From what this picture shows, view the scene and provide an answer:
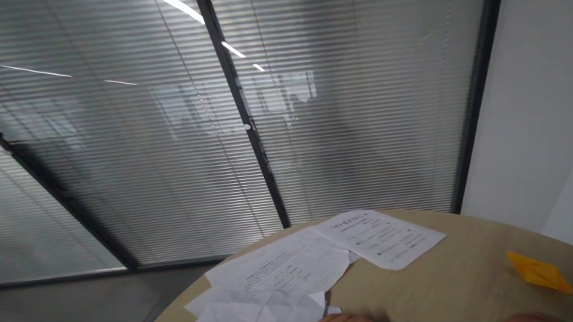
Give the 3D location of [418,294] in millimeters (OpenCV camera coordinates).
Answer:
(220, 300, 323)

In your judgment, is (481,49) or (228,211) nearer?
(481,49)

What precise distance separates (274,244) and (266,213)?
976 millimetres

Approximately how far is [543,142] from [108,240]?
2379 millimetres

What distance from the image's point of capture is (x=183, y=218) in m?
1.600

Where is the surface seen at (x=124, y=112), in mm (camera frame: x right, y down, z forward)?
(-705, -265, 1340)

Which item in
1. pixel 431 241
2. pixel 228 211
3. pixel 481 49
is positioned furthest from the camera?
pixel 228 211

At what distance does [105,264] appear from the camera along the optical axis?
177.5cm

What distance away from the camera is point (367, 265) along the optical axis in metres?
0.428

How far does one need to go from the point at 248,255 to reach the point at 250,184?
985 millimetres

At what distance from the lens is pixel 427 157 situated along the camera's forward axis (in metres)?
1.347

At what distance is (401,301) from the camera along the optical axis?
12.47 inches

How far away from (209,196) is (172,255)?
2.250ft

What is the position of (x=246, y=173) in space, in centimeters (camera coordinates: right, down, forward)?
(-22.9, 10.1, 149.0)

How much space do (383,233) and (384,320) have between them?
0.287 metres

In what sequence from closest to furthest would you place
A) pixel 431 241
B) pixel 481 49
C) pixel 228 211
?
1. pixel 431 241
2. pixel 481 49
3. pixel 228 211

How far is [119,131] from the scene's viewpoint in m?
1.381

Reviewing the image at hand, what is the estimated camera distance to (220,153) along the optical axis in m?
1.396

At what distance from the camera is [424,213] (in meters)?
0.631

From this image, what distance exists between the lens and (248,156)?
1.396 m

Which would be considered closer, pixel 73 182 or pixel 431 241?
pixel 431 241

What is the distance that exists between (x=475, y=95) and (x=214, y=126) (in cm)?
127.0
